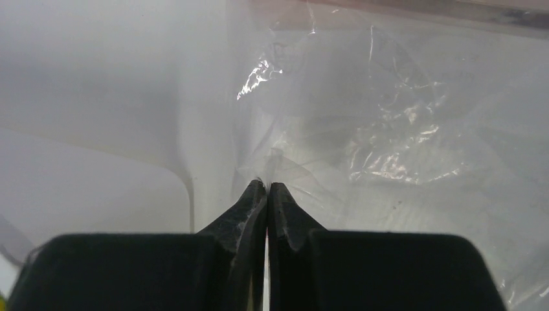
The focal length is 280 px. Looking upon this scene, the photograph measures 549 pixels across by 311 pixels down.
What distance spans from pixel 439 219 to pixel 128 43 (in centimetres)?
27.7

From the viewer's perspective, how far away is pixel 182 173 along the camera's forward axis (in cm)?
24.7

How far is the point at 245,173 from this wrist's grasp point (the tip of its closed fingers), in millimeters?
83

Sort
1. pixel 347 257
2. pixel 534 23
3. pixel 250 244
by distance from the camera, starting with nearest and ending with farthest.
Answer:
pixel 347 257 < pixel 250 244 < pixel 534 23

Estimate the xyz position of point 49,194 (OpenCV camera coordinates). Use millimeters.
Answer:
(-239, 43, 296)

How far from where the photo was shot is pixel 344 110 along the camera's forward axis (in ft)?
0.643

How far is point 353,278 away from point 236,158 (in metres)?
0.202

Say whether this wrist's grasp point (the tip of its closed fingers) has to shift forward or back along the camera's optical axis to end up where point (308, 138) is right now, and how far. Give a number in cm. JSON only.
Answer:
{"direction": "forward", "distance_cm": 5.9}

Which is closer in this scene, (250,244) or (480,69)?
(250,244)

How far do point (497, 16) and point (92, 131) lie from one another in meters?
0.323

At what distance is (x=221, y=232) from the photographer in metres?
0.080

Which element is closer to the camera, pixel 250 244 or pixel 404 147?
pixel 250 244

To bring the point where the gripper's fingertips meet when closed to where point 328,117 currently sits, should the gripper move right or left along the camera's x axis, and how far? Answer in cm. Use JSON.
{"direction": "right", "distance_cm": 4.3}

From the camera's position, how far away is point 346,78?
0.625 ft

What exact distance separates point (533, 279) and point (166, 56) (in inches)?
12.29

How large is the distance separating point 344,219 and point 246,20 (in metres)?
0.165

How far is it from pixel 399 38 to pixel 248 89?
107 mm

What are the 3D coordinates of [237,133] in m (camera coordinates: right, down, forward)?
(-0.028, -0.016, 0.223)

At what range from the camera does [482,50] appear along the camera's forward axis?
16.5 cm

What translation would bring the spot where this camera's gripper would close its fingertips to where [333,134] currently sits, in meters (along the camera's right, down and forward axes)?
(0.047, -0.033, 0.053)

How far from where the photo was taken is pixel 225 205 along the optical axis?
24.3cm

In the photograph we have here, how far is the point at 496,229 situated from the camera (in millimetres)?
188

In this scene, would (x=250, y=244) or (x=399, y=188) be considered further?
(x=399, y=188)

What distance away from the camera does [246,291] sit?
0.075 metres

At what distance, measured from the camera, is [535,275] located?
0.619ft

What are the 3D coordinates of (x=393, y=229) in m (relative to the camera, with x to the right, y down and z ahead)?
(0.091, 0.056, 0.208)

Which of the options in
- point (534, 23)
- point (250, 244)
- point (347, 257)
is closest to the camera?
point (347, 257)
